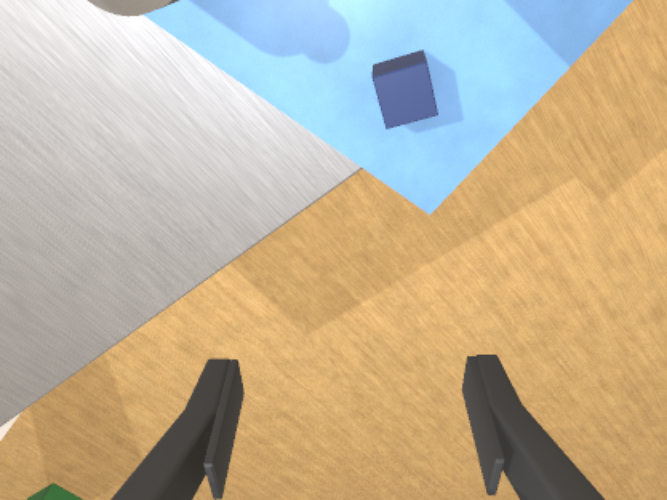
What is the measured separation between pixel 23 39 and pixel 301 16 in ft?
0.60

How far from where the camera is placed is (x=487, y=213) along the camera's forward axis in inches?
49.63

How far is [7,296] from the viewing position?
462 mm

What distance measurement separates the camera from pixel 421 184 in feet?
1.22

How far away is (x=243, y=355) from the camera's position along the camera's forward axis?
1595 mm

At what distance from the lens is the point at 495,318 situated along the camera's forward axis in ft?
4.73

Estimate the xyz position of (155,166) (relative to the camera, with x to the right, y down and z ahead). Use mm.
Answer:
(-131, -62, 381)

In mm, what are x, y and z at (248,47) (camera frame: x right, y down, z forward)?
(-54, -130, 328)

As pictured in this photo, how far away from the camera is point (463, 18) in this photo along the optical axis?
1.011ft

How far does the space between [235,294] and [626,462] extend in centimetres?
147.6

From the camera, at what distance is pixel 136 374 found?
167.8 cm

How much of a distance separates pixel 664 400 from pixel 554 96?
1098 mm

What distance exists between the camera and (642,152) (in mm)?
1145

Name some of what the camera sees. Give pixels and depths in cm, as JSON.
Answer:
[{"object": "cube", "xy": [405, 90], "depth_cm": 30.2}]
